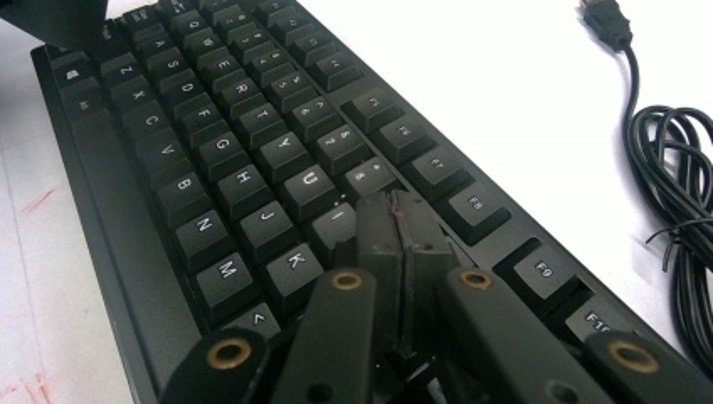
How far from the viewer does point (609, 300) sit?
10.2cm

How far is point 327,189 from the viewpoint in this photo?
0.407 ft

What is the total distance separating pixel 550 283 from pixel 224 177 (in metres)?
0.11

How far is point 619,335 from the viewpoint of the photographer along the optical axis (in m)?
0.06

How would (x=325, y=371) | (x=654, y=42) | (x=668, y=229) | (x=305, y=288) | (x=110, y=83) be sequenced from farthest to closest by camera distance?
(x=654, y=42), (x=110, y=83), (x=668, y=229), (x=305, y=288), (x=325, y=371)

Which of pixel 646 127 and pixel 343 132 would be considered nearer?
pixel 343 132

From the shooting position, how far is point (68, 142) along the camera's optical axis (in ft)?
0.48

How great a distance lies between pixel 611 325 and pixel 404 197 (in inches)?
2.59

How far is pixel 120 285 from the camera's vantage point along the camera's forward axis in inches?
4.52

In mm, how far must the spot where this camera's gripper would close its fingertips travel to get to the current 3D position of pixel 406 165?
28

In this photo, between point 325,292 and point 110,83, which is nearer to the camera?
point 325,292

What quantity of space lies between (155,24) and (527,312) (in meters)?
0.21

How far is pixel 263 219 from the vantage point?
0.12 m

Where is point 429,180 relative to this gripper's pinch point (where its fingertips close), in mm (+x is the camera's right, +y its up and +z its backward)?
(16, 13, -11)

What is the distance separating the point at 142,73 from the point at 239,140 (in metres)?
0.06

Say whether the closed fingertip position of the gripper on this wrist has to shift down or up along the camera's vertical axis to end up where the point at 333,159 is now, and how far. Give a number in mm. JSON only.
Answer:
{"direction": "up", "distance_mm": 22}

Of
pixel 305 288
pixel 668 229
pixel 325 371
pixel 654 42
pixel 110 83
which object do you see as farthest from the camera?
pixel 654 42

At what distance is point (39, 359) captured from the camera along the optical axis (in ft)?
0.38

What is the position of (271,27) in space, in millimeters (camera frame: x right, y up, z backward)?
(-41, 84, -177)

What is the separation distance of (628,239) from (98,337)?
0.630 ft

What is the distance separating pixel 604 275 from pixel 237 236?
129 millimetres

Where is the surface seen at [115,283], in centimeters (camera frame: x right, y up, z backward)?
(-7.7, -2.6, -11.6)

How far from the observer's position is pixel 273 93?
151 mm

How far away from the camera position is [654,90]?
0.591 feet

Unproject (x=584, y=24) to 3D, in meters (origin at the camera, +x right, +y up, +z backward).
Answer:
(0.131, 0.101, -0.208)

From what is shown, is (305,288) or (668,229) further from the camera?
(668,229)

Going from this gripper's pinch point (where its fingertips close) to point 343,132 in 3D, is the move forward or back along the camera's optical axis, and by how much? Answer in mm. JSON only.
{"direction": "forward", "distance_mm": 24}
